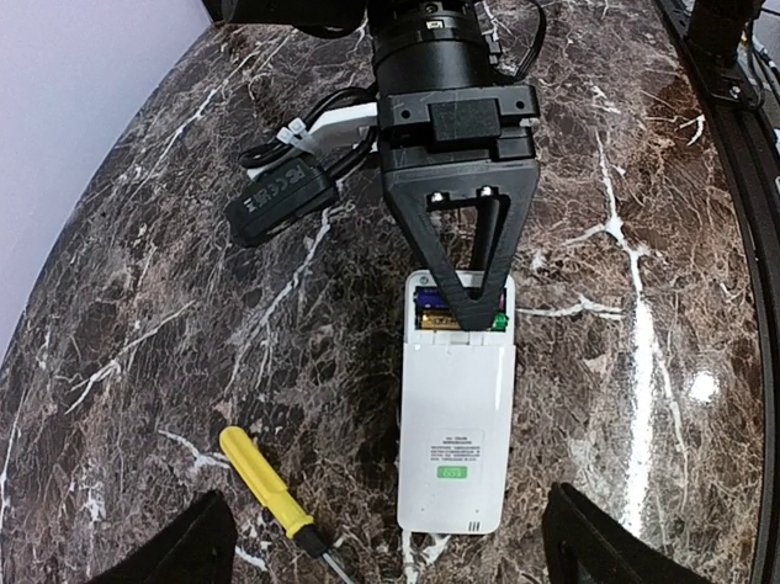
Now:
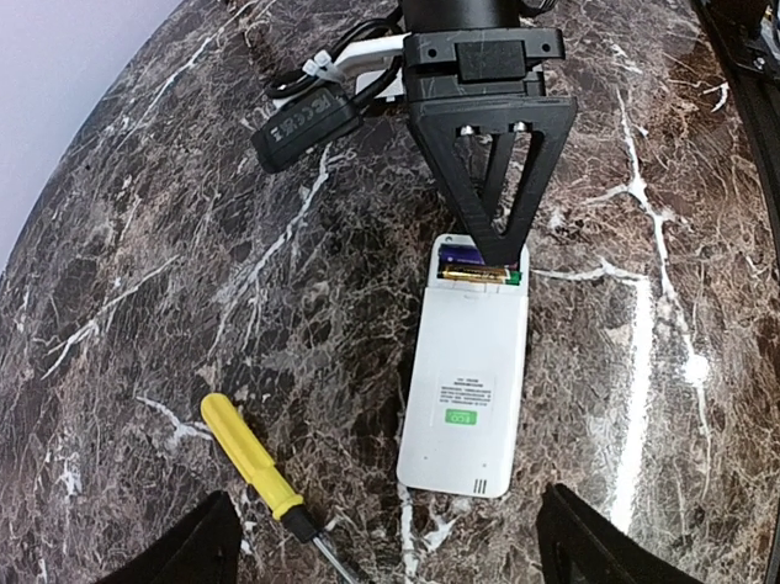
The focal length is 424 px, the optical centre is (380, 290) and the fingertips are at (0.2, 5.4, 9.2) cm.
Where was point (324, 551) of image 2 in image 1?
[333, 565]
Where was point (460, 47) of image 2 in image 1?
[433, 108]
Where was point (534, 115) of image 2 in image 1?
[499, 179]
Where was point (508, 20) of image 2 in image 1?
[481, 79]
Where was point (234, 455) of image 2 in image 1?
[251, 481]
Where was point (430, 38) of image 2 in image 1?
[404, 99]
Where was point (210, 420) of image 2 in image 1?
[228, 450]
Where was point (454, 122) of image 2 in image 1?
[424, 190]
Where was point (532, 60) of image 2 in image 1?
[507, 118]
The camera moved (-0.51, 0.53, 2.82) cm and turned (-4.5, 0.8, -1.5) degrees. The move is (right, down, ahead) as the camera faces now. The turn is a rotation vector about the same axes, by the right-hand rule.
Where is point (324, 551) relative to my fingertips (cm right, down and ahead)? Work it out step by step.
Match in image 1: (333, 565)
Lens distortion: too large to triangulate
Depth ≈ 19.1 cm
Right of the camera ≈ -2.9 cm
Down from the camera ≈ 13.6 cm
Offset = (right, down, depth) − fingertips = (-2.9, 13.6, 19.1) − (0.2, 5.4, 9.2) = (-3.1, 8.2, 9.9) cm
Is that point where the fingertips would close? no
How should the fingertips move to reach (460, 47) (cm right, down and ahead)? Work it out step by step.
Match in image 1: (433, 108)
Lens distortion: too large to triangulate
Depth ≈ 14.1 cm
Right of the camera ≈ 3.0 cm
Down from the camera ≈ -9.2 cm
Offset = (right, down, depth) − fingertips = (3.0, -9.2, 14.1) − (0.2, 5.4, 9.2) = (2.8, -14.6, 4.9) cm
Is that point where the fingertips would close? no
